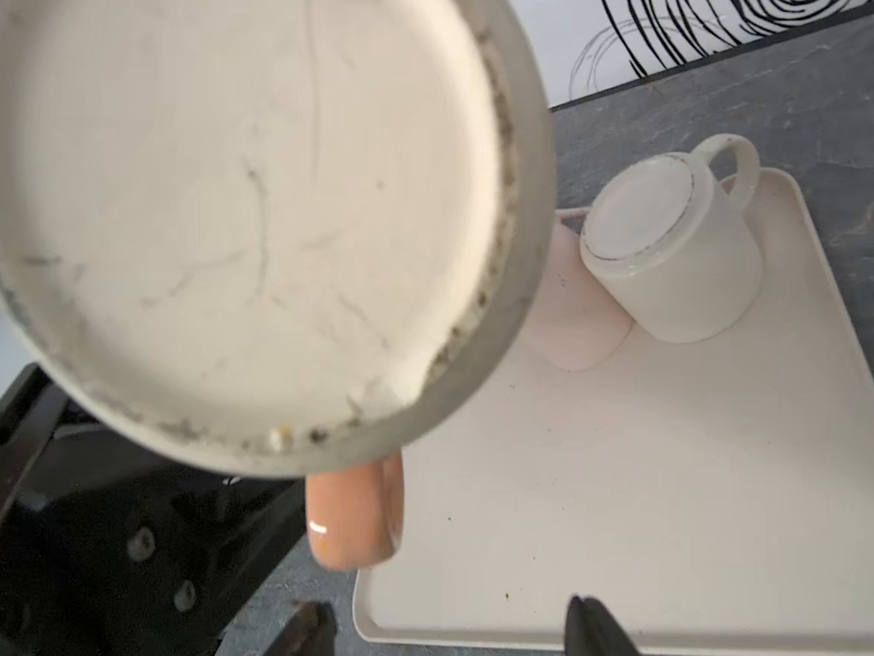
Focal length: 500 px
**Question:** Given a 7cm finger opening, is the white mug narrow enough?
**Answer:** no

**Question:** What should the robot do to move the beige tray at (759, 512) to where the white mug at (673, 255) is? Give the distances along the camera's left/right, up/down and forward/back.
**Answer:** 3.7cm left / 12.4cm up / 1.6cm forward

